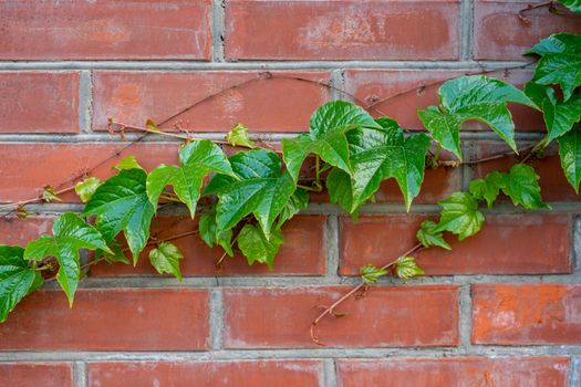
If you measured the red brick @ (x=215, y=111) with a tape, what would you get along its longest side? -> 24.4 cm.
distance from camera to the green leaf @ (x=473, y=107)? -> 83.2 cm.
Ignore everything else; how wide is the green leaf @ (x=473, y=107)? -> 10.9 cm.
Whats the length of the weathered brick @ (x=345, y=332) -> 24.6 cm.
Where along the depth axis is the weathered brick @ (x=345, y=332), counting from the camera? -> 88.8 cm.
